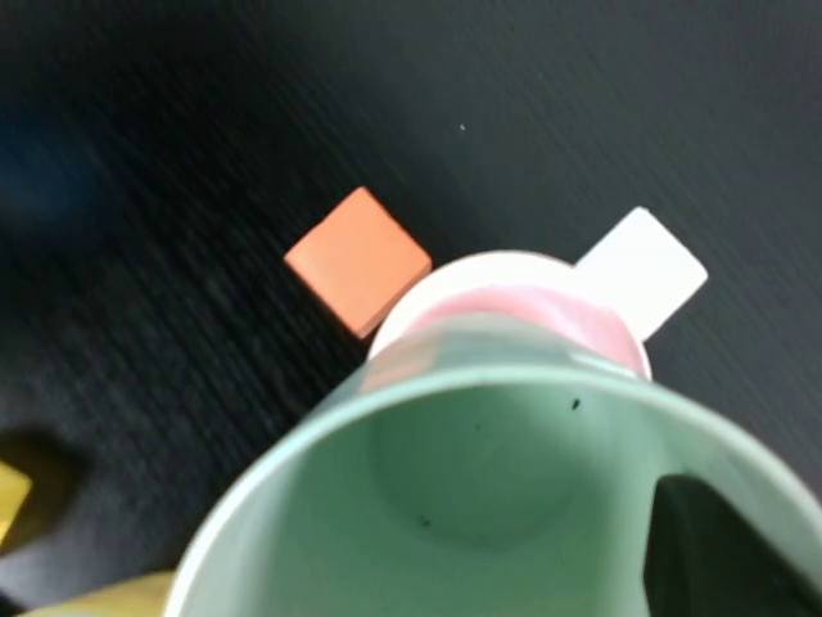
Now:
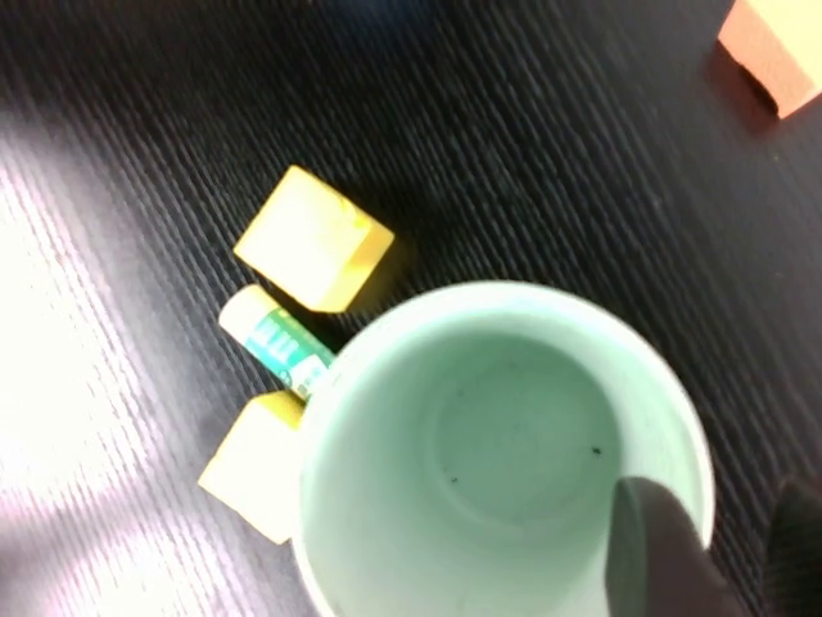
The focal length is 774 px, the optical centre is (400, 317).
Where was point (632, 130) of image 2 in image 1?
[242, 360]
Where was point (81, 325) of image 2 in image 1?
out of view
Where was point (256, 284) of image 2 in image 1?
out of view
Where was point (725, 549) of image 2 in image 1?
out of view
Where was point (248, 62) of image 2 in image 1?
out of view
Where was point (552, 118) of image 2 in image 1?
[170, 355]
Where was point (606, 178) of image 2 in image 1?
[225, 405]
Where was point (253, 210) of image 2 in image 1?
out of view
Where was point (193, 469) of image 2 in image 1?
out of view
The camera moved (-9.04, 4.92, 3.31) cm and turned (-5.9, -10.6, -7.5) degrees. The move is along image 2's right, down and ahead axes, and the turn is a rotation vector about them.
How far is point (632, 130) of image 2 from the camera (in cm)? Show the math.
Match in image 1: (242, 360)
Lens distortion: small
Corrected for the turn = (242, 360) rotated by (5.9, 10.6, 7.5) degrees = (388, 269)
Parallax in x = 388 - 632 = -244 px
Pixels from centre = 388 - 400 = -12 px
Depth = (focal length × move right - pixels from centre × move ahead) / parallax = (774 × (-9.04) - (-12) × 3.31) / (-244) = (-6996.96 - (-39.72)) / (-244) = -6957.24 / (-244) = 28.5 cm
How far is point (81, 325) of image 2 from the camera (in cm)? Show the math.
Match in image 1: out of view, so can't triangulate
Estimated depth ≈ 32.8 cm
